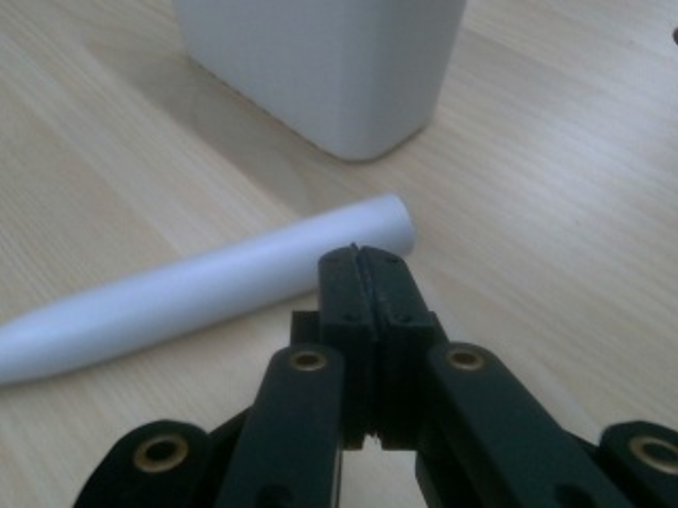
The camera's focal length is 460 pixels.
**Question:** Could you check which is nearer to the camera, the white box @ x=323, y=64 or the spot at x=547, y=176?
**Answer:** The white box @ x=323, y=64, by the look of it.

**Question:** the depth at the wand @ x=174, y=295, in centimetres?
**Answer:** About 15.3 centimetres from the camera.

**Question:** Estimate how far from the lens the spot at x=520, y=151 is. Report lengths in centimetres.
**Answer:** It's about 23.0 centimetres away.

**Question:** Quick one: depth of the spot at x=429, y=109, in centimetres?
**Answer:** 22.1 centimetres or so.

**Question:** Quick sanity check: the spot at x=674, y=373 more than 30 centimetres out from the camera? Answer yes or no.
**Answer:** No

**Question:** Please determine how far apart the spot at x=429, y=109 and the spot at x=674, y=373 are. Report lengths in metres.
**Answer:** About 0.145 metres.

